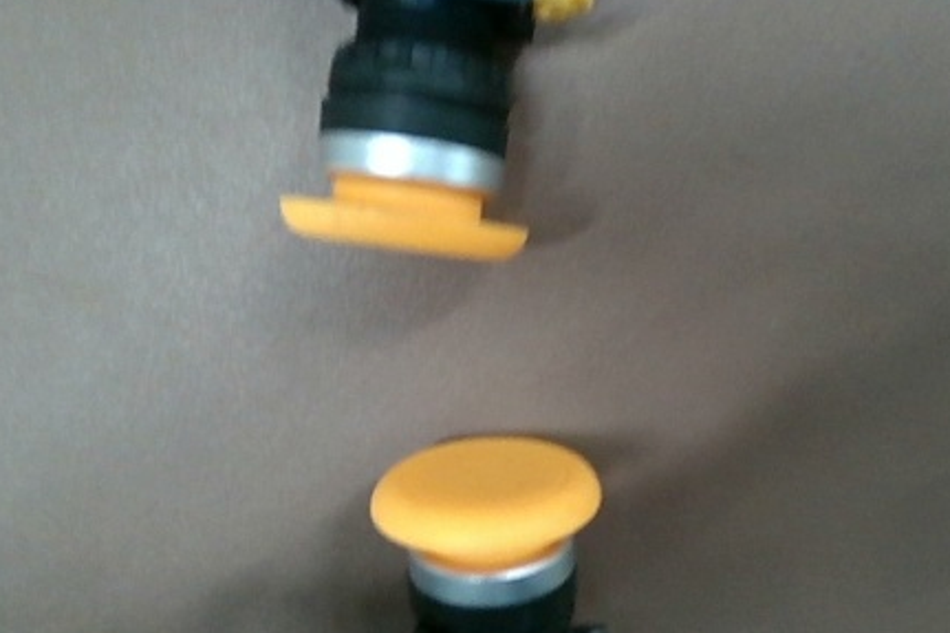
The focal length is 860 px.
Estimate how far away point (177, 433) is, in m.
0.162
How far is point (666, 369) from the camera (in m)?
0.159
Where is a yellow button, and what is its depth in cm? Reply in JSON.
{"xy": [486, 506], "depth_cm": 13.8}
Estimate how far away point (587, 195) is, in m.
0.153
